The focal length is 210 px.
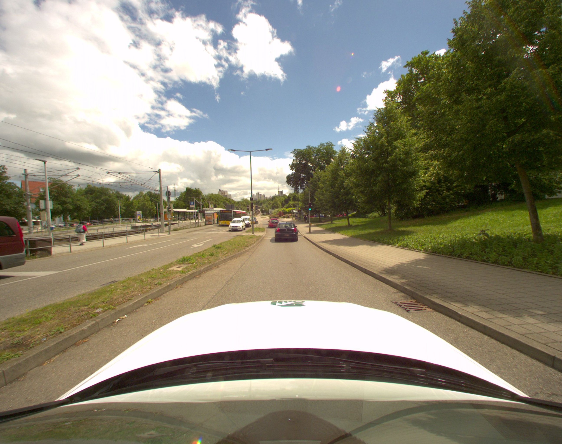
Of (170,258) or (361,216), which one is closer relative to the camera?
(170,258)

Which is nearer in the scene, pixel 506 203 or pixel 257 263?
pixel 257 263

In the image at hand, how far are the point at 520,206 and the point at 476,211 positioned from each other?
7.90ft

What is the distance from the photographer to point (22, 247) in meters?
6.34

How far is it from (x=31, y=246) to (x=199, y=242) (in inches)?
360

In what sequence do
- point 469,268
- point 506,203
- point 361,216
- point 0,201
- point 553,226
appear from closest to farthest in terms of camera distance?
point 469,268, point 553,226, point 506,203, point 0,201, point 361,216

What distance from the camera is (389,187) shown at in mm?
14490

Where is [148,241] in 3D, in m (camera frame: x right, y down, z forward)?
(-10.27, 1.57, 15.86)

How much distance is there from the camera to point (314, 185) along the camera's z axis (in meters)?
41.5

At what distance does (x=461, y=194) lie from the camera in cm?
1745

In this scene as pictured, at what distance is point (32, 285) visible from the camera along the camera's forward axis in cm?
547

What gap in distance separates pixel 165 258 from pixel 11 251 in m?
4.18

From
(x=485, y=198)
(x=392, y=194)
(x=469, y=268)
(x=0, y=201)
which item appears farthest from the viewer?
(x=0, y=201)

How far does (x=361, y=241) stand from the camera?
12.8 m

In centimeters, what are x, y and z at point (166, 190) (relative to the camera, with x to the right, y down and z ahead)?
(-1170, -299, 2075)

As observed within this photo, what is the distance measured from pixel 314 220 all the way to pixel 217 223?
20612mm

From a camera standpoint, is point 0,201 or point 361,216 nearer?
point 0,201

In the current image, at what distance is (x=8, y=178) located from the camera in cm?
2521

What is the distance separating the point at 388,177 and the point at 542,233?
8286 millimetres

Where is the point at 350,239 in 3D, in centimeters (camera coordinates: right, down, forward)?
(444, 123, 1427)

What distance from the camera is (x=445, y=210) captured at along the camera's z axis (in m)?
18.6

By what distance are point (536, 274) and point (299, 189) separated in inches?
1879

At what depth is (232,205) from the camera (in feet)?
188
